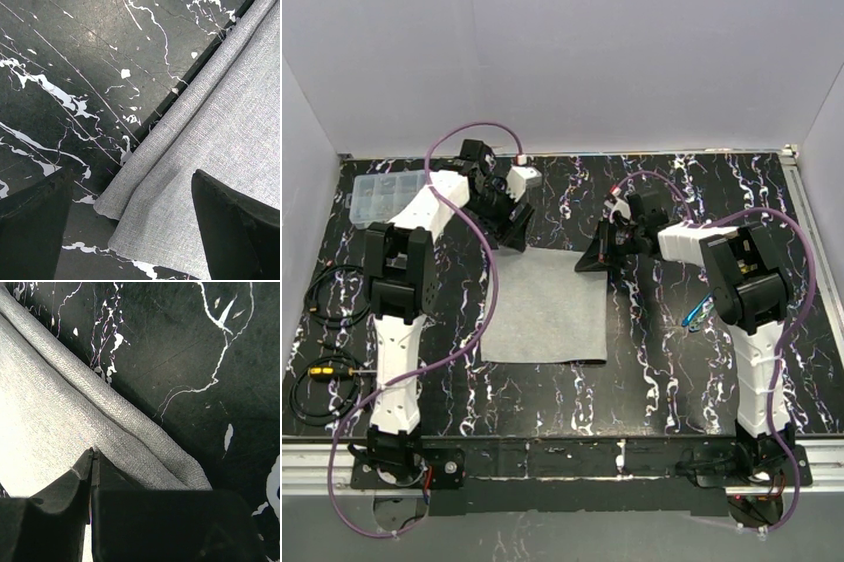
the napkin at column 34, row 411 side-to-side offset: 5.0 cm left
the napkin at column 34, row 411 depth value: 20.6 cm
